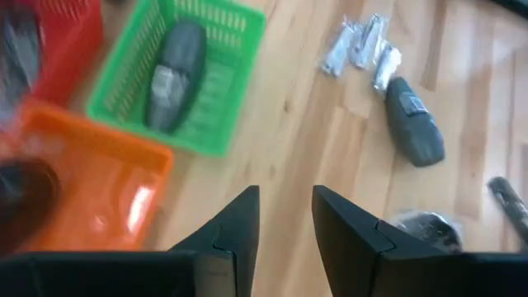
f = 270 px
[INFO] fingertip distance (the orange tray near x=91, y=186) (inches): 8.5
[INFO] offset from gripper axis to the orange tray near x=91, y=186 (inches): 6.7 to the left, 2.3 down
